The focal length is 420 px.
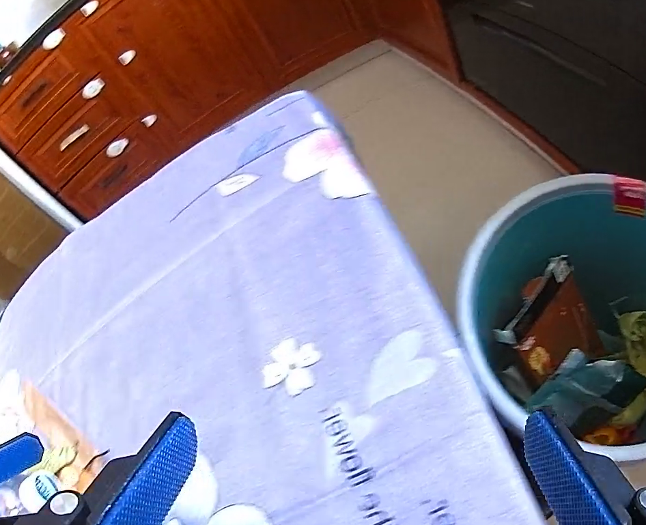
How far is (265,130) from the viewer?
17.26 inches

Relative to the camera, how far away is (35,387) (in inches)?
14.53

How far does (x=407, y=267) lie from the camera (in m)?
0.266

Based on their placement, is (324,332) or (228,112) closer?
(324,332)

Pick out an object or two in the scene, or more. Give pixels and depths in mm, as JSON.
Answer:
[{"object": "plastic bottle", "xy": [33, 485], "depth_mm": 222}, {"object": "brown carton", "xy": [559, 312], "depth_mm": 344}]

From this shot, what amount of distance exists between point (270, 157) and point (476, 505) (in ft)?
1.130

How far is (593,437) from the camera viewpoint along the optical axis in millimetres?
336

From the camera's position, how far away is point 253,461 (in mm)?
234

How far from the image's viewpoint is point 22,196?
1164 mm

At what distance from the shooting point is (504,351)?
34.2 cm

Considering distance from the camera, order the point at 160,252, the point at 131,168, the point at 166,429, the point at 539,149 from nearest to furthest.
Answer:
the point at 166,429 → the point at 160,252 → the point at 539,149 → the point at 131,168

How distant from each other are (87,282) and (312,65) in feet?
3.798

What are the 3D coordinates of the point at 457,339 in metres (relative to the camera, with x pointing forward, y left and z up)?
(0.226, -0.076, -0.043)

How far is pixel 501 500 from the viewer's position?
16.6 centimetres

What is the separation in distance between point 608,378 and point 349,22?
52.51 inches

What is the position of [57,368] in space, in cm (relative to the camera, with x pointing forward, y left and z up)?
(38.4, 29.6, -10.8)

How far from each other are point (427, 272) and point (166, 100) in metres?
1.006

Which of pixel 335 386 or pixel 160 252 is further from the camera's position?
pixel 160 252
